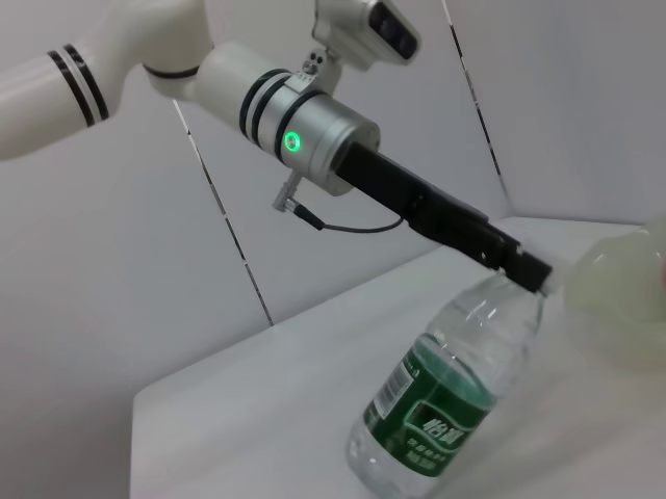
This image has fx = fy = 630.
What's the length of the vector from pixel (535, 314) to the tilted bottle at (447, 406)?
Answer:
7.7 cm
In this image, which is closer: pixel (271, 296) or pixel (535, 314)?
Answer:
Pixel (535, 314)
Need depth of the tilted bottle at (447, 406) from the camera.
Answer:
36.5 cm
what's the real distance pixel (603, 183) to pixel (637, 40)
Answer:
18.2 cm
How far are pixel (271, 296) and pixel (164, 253) from each other?
Answer:
16.0 cm
